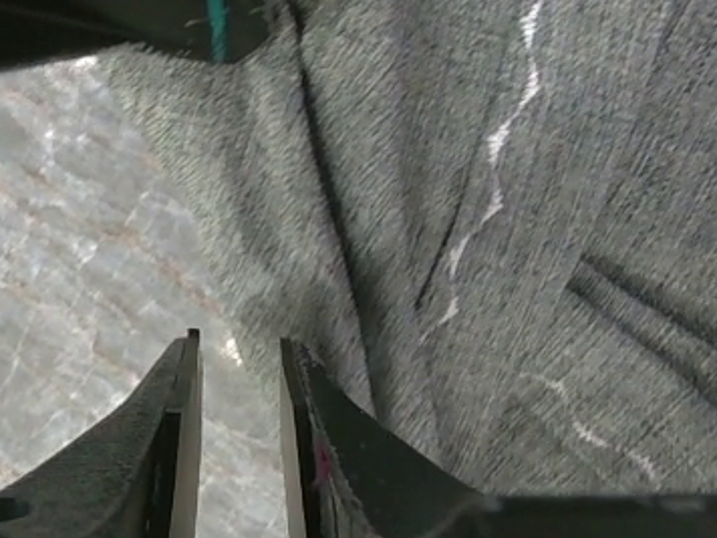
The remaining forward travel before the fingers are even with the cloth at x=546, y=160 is 1.3 inches.
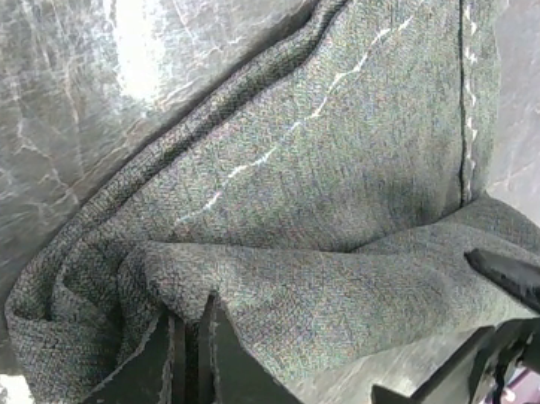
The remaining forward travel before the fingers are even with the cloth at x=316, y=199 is 2.2 inches.
